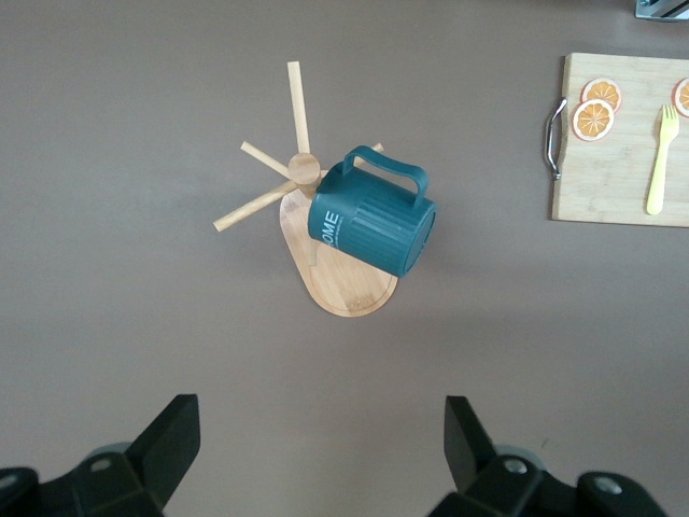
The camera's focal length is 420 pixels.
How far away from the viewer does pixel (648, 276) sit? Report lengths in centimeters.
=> 63.9 cm.
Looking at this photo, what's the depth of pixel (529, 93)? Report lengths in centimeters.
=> 60.7 cm.
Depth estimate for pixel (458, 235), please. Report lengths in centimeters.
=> 62.0 cm.
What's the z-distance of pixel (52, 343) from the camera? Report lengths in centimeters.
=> 60.4 cm.
